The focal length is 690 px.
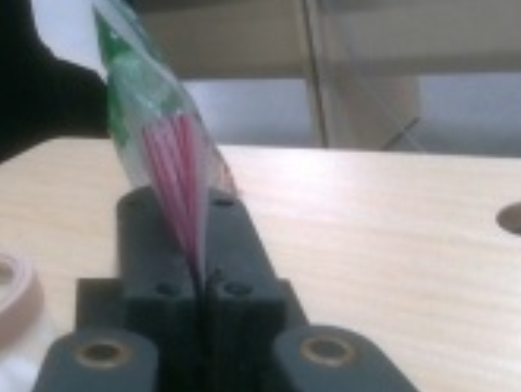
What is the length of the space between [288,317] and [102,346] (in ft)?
0.08

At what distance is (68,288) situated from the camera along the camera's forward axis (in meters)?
0.46

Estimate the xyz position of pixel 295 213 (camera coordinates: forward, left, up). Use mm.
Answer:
(501, -22, -12)

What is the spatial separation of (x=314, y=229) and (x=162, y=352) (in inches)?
15.75

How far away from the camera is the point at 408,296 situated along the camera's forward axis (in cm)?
39.4

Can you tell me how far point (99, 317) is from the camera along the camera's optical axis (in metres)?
0.08

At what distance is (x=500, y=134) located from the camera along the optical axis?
2146 mm

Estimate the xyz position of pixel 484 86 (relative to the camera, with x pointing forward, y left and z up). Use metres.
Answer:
(2.512, -0.726, 0.366)

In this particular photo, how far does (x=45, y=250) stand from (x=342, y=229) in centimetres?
22.3

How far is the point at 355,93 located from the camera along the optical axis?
2031mm

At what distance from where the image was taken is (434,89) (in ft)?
8.27

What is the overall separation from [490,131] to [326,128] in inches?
21.20

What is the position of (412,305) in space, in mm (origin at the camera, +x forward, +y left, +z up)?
(386, -76, -57)

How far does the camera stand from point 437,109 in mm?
2412

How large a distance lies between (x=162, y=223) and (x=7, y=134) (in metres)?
1.25

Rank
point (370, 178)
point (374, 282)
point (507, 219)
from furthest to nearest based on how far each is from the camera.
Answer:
1. point (370, 178)
2. point (507, 219)
3. point (374, 282)

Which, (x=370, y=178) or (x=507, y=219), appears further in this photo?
(x=370, y=178)

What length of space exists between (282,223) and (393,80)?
177.7 centimetres

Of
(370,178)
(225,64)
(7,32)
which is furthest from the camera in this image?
(225,64)

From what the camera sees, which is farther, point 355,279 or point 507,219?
point 507,219

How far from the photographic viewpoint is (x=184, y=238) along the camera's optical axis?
0.09 metres

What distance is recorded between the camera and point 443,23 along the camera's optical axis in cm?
169.3

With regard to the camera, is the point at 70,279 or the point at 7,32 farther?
the point at 7,32
